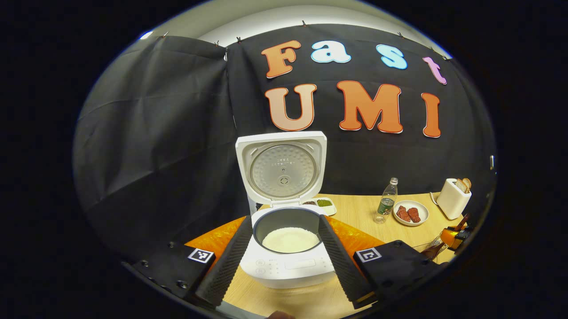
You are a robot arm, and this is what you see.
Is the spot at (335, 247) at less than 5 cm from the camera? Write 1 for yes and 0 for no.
0

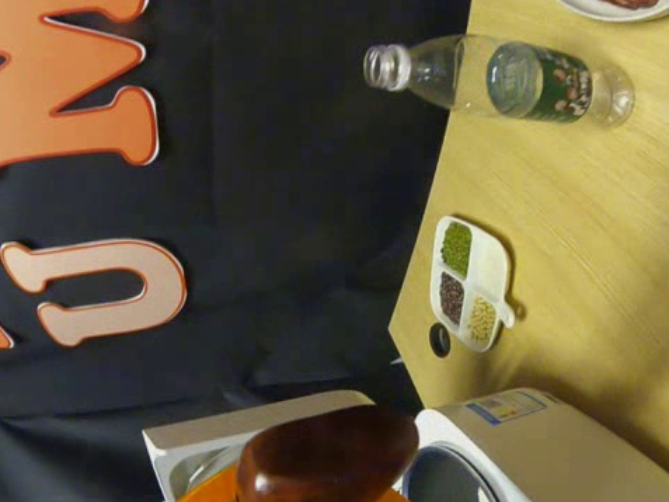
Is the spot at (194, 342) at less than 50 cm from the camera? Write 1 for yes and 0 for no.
0

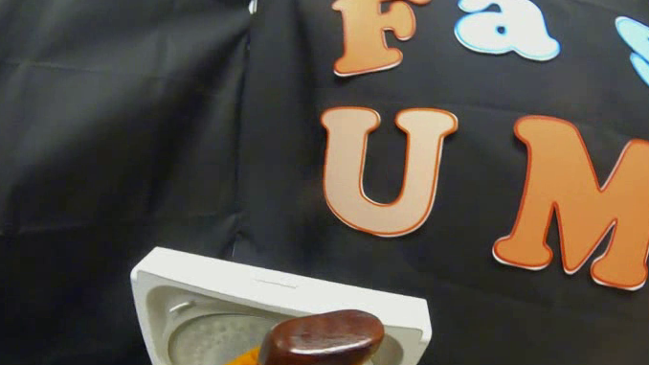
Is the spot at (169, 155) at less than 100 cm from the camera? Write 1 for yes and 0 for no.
1

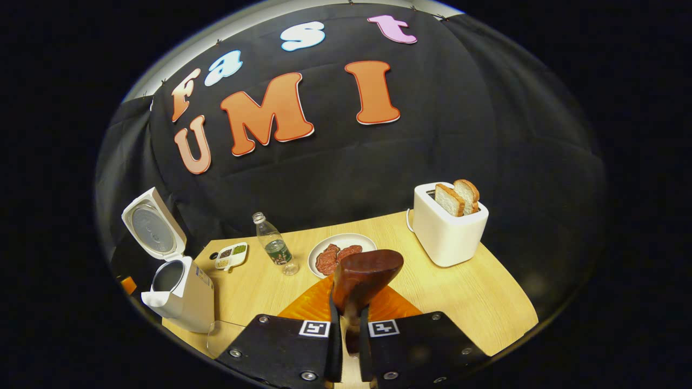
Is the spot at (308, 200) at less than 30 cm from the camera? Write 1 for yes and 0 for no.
0

